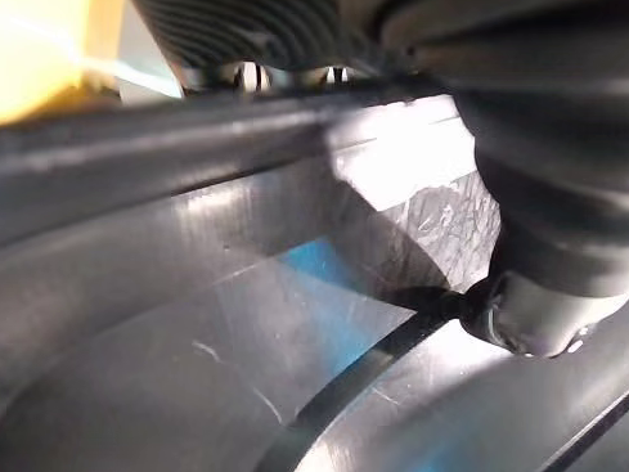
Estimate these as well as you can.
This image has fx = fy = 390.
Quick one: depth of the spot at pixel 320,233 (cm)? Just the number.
8.5
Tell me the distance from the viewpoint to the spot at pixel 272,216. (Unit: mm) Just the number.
82
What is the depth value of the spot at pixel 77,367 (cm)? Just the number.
9.3
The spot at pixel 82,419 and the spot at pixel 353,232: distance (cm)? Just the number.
8.7
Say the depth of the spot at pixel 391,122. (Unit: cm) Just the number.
8.3
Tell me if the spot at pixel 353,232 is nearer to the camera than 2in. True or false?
false
